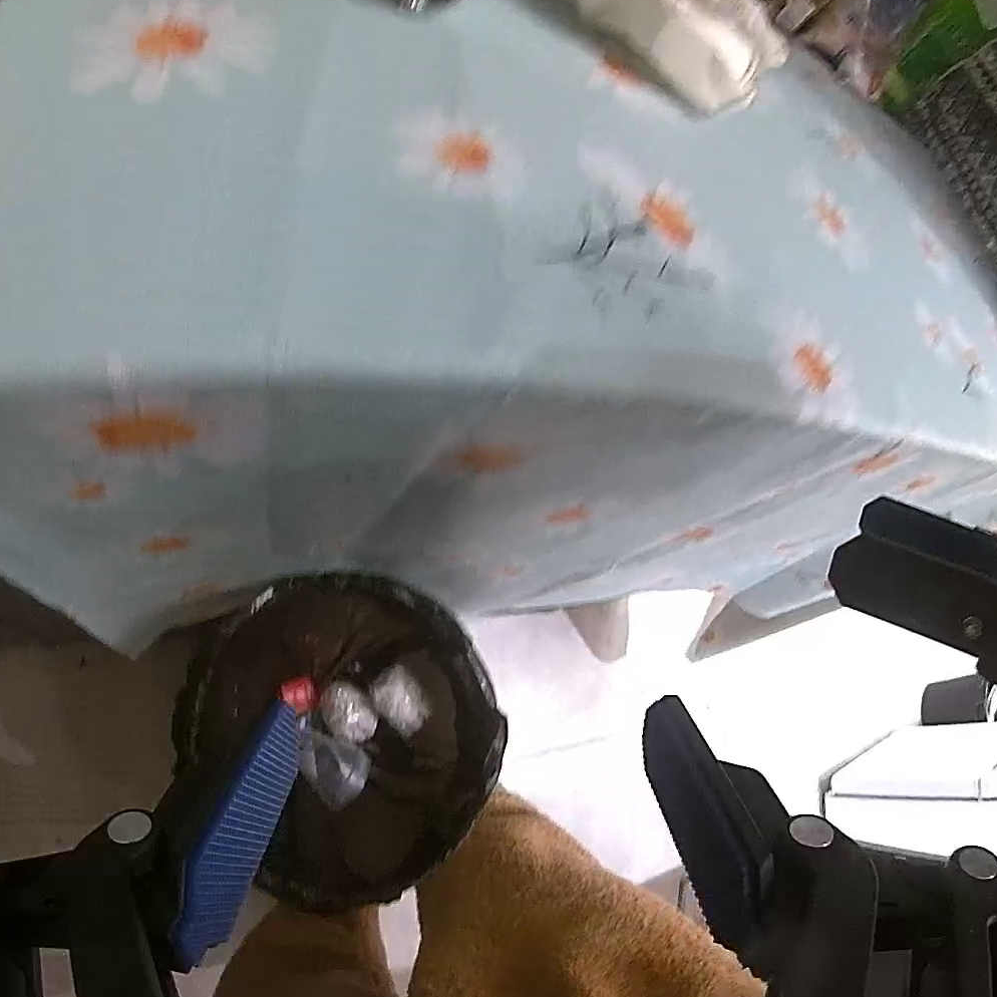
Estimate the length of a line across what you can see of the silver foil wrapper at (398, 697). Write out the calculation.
Physical size ~ 5.5 cm
Opposite edges: (378, 677), (424, 722)
Size in the image = sqrt((424 - 378)**2 + (722 - 677)**2) = 64 px
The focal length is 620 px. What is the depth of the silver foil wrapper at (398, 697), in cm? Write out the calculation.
Depth = focal length * physical size / size in the image = 620 * 5.5 / 64 = 53.3 cm
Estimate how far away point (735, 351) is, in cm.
17.9
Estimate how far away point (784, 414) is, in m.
0.184
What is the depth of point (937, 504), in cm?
40.1
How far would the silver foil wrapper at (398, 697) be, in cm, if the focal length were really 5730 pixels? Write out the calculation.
Depth = focal length * physical size / size in the image = 5730 * 5.5 / 64 = 492.4 cm
